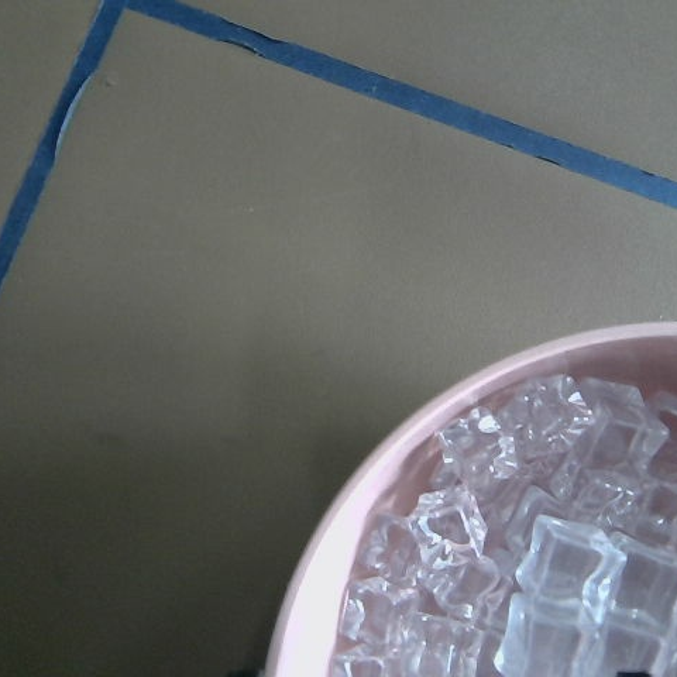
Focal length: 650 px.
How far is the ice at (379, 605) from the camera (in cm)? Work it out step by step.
Actual size ≈ 2.0 cm
Edges: (367, 643), (387, 583)
Size in pixels = √((387 - 367)² + (643 - 583)²) = 63 px
Distance from the camera = focal length · actual size / size in pixels = 650 · 2.0 / 63 = 20.6 cm
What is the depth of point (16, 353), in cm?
26.4
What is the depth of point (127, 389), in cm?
26.2
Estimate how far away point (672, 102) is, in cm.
26.2
